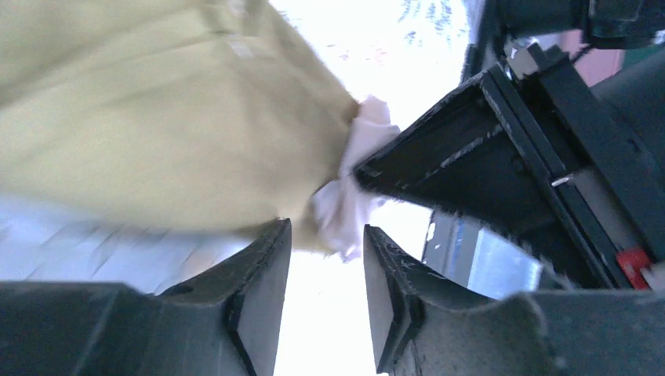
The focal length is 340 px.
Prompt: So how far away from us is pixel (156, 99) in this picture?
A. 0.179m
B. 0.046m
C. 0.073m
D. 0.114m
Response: D

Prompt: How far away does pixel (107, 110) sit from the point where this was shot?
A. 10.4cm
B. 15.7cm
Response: A

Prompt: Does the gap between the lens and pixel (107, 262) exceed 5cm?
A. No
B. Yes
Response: B

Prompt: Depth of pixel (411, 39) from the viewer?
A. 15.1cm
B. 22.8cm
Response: B

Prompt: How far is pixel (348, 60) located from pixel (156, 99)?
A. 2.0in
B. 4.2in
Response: B

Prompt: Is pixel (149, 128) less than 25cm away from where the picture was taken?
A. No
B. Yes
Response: B

